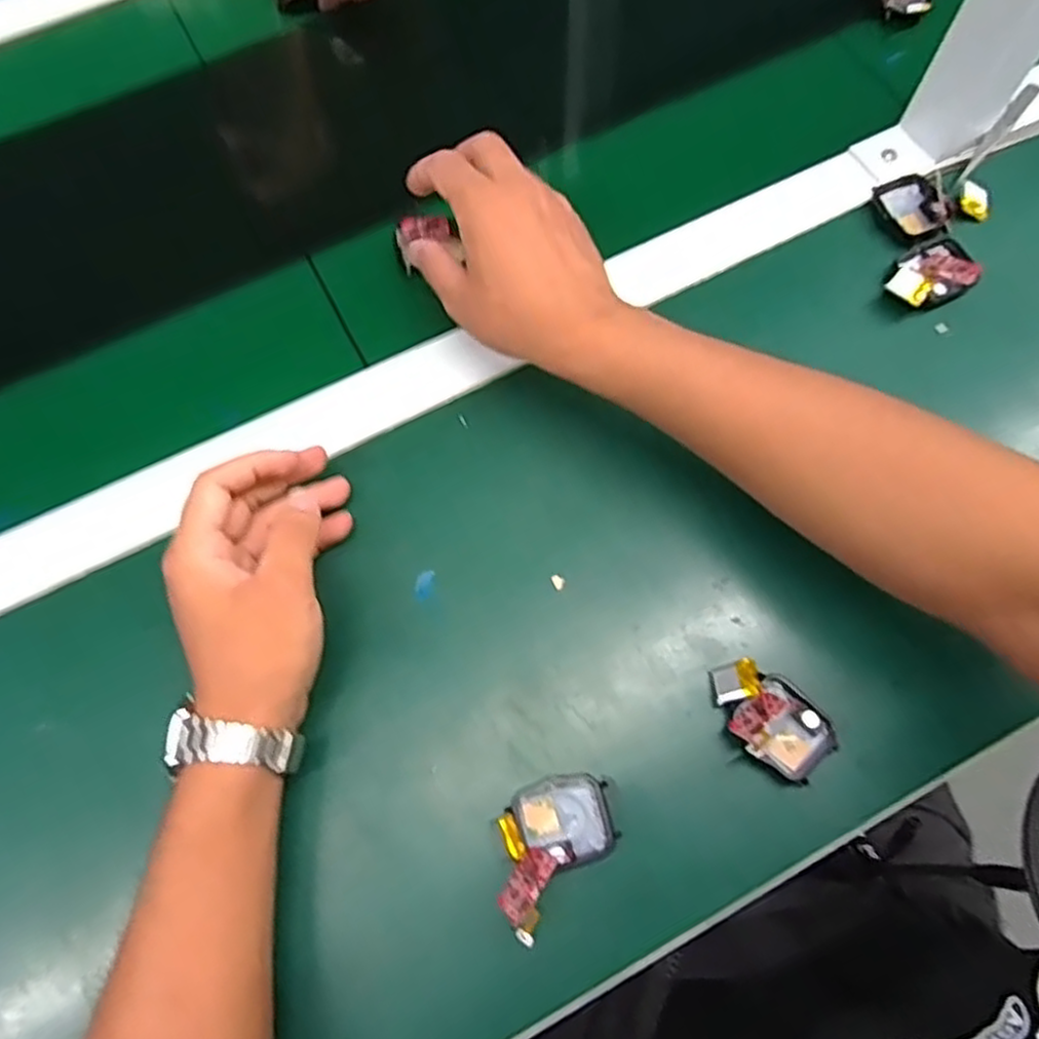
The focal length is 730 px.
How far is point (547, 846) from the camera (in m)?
0.324
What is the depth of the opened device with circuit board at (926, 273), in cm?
43.8
